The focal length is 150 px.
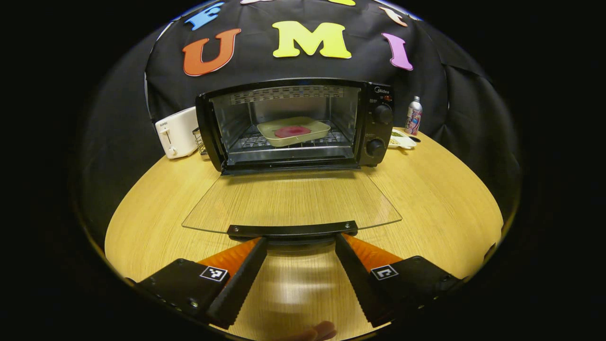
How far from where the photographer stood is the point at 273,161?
10.64 inches

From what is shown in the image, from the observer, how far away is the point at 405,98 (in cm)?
52.3

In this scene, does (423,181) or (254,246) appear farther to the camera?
(423,181)

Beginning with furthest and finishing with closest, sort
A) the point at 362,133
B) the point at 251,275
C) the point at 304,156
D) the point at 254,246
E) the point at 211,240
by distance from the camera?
1. the point at 304,156
2. the point at 362,133
3. the point at 211,240
4. the point at 254,246
5. the point at 251,275

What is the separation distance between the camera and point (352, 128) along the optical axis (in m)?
0.248

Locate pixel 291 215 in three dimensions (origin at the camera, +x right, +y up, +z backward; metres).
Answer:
(-0.015, -0.070, -0.213)

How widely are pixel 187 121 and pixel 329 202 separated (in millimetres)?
474

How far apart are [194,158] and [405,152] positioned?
2.034 feet

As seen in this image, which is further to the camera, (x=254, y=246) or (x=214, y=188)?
(x=214, y=188)

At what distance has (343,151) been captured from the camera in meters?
0.270

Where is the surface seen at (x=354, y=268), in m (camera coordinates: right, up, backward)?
(0.039, -0.079, -0.085)

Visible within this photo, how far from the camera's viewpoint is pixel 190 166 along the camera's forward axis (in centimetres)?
33.5

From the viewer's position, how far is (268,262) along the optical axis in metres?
0.155

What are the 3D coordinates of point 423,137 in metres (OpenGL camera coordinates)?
(0.495, 0.167, -0.451)

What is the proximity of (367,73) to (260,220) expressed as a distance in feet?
2.286

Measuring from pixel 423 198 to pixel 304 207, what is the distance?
22.8 centimetres

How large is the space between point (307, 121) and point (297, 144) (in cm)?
11.0

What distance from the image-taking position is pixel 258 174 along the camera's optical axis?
0.976ft

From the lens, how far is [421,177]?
26.3cm

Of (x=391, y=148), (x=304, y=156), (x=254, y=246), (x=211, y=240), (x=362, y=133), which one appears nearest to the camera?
(x=254, y=246)

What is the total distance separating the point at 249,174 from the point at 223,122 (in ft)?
0.424

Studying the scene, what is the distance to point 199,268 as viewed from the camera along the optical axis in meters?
0.061

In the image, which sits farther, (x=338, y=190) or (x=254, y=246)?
(x=338, y=190)
